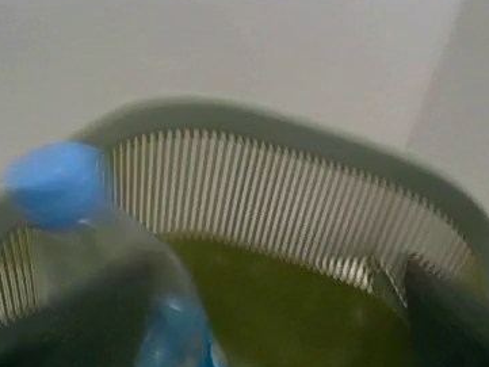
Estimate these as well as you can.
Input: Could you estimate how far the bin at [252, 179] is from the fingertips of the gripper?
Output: 0.228 m
